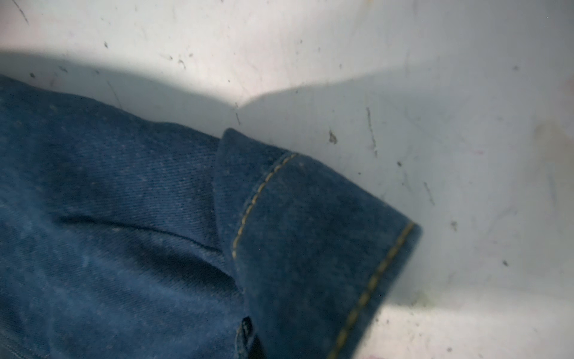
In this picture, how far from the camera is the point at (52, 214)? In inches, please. The camera is 3.7 in from the point at (52, 214).
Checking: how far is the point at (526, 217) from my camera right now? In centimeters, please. Maybe 7.3 cm.
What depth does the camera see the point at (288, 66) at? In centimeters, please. It's roughly 8.1 cm from the lens.
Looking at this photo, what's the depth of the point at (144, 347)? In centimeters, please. 11.5 cm or so.
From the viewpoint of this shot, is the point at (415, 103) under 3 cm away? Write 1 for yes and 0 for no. 0
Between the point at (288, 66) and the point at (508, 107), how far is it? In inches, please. It's about 3.1 in.
